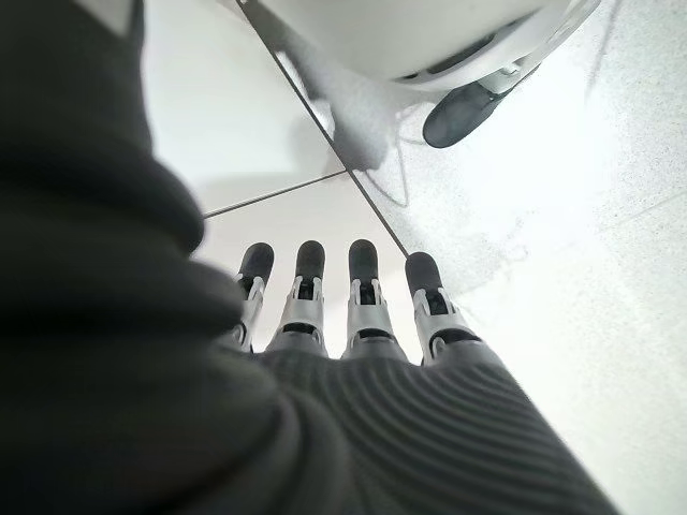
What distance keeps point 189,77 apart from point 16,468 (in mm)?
331

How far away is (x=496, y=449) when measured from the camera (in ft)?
0.178

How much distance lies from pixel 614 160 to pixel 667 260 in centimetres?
16.4

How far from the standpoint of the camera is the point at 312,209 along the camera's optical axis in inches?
13.54

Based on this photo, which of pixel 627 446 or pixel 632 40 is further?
pixel 627 446

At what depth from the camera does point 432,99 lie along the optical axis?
0.484m

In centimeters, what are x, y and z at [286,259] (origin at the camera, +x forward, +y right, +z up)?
(26.9, -2.4, 0.0)

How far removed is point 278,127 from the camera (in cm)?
38.1

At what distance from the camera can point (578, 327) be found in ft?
1.653

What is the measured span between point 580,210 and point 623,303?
6.19 inches

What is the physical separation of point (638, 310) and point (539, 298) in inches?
5.13

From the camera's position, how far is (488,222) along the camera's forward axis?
1.676 feet

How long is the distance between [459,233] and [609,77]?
271 mm

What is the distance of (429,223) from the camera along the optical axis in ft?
1.759

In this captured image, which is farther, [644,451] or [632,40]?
[644,451]

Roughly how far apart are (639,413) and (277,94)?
728mm

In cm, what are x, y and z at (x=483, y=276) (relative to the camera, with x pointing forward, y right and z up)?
(53.2, 28.1, -2.9)

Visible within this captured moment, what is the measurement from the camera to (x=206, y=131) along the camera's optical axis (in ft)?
0.899

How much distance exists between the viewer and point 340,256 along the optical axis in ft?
1.113

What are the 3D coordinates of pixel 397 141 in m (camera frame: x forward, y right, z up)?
(0.517, 0.134, 0.191)

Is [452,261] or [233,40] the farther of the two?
[452,261]
